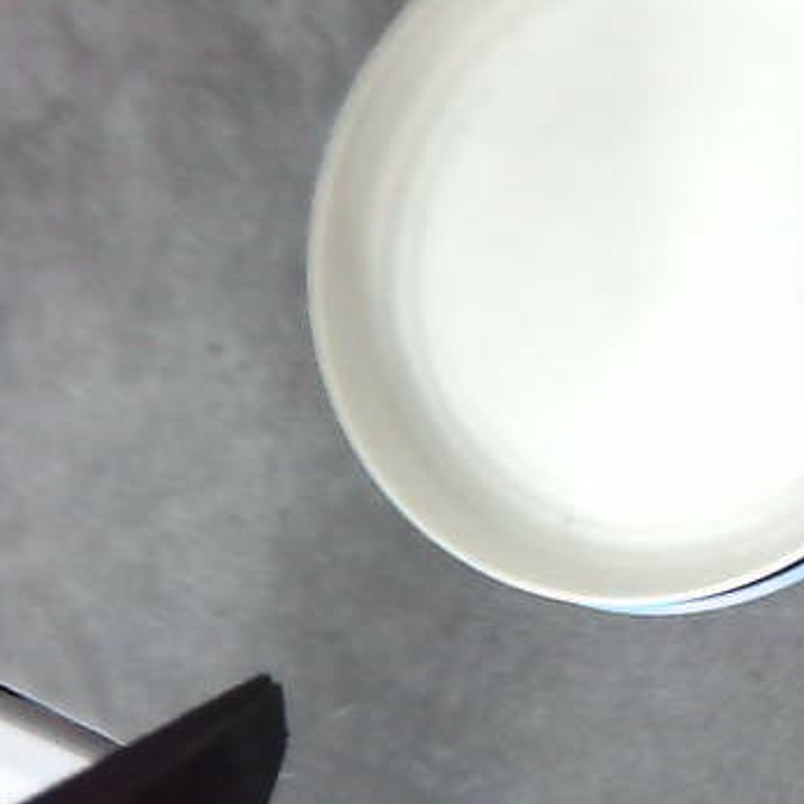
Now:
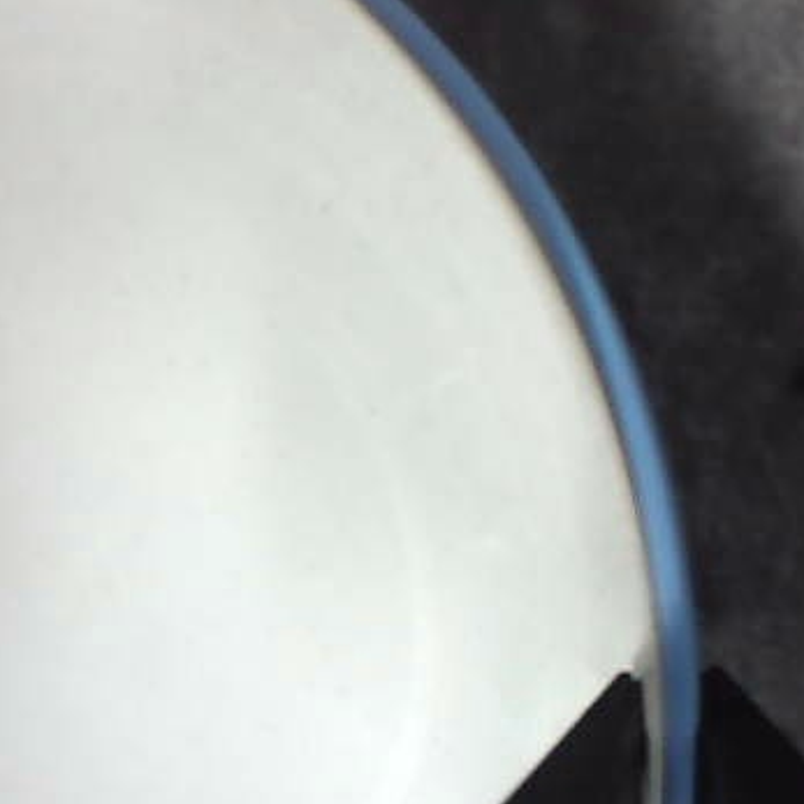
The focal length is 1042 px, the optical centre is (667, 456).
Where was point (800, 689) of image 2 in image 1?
out of view
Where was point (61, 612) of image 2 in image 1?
[626, 293]
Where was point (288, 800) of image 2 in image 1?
[753, 372]
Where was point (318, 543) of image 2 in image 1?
[784, 233]
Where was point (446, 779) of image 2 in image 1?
out of view
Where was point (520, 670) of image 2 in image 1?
out of view
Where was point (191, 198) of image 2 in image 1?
[738, 73]
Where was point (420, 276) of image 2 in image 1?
out of view
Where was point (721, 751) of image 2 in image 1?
on the gripper
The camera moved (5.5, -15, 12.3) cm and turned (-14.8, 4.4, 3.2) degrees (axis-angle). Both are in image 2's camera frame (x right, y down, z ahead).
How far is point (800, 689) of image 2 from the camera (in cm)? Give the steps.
In image 1: out of view, so can't triangulate
Depth by eye ≈ 13.0 cm
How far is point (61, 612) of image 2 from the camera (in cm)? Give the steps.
In image 1: (626, 293)
Lens distortion: small
Corrected for the turn = (626, 293) rotated by (14.8, -4.4, -3.2) degrees = (521, 2)
Disparity in y = 2 - 612 = -610 px
Pixels from centre = 2 - 456 = -454 px
Depth = (focal length × move down - pixels from centre × move ahead) / disparity = (1042 × (-15) - (-454) × 12.3) / (-610) = (-15630 - (-5584.2)) / (-610) = -10045.8 / (-610) = 16.5 cm
